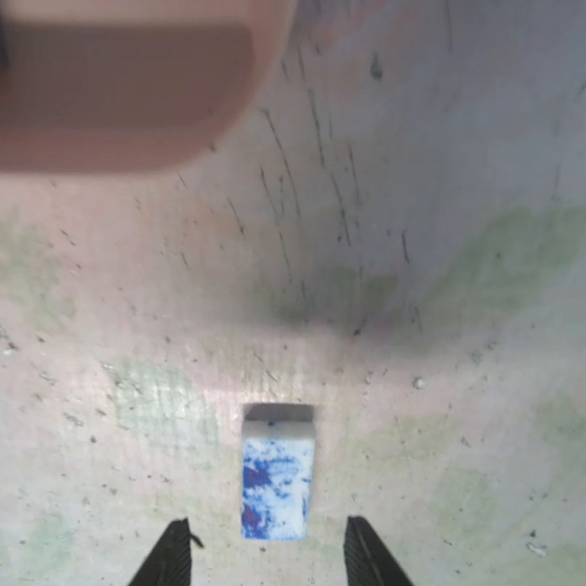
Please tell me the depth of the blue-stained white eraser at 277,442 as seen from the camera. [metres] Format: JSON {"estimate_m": 0.122}
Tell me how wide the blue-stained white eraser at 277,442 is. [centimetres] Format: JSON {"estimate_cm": 2.4}
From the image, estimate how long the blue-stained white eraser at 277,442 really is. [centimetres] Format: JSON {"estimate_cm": 4.5}
